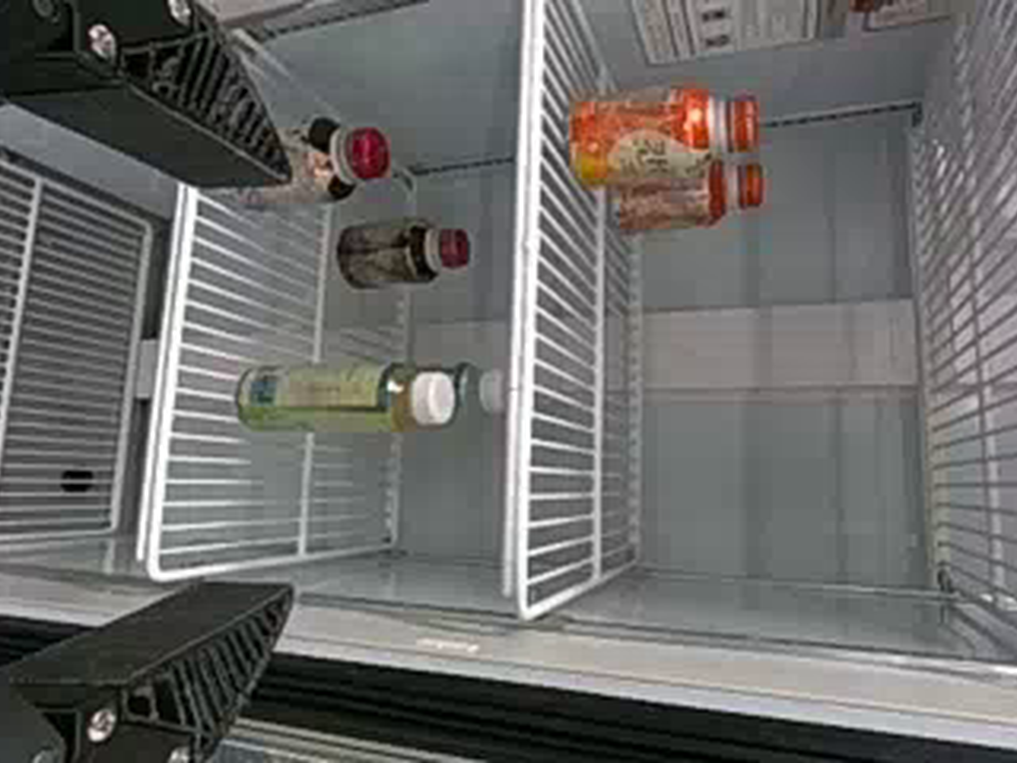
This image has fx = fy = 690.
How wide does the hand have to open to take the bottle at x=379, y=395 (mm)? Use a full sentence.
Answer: To fit around the bottle at x=379, y=395, the fingers should spread 50 mm.
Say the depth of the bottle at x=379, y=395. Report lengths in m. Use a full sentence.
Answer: The camera is separated from the bottle at x=379, y=395 by 0.525 m.
